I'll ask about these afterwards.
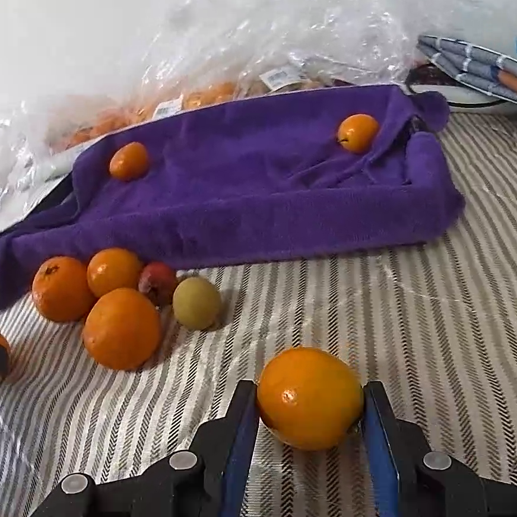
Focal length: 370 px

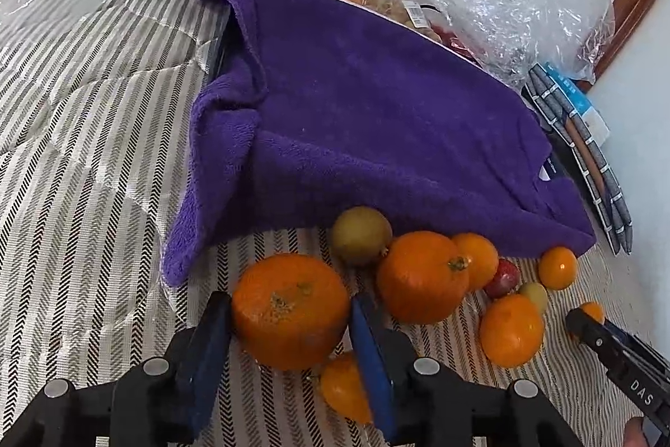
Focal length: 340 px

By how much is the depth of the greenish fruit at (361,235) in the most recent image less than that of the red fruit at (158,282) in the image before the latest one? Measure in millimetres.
38 mm.
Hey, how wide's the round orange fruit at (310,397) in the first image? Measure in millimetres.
About 32 mm.
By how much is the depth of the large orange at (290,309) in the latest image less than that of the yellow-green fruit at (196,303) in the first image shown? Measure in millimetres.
59 mm.
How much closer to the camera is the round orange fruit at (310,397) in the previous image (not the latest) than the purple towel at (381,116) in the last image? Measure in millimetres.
122 mm.
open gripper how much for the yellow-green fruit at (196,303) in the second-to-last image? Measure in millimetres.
About 25 mm.
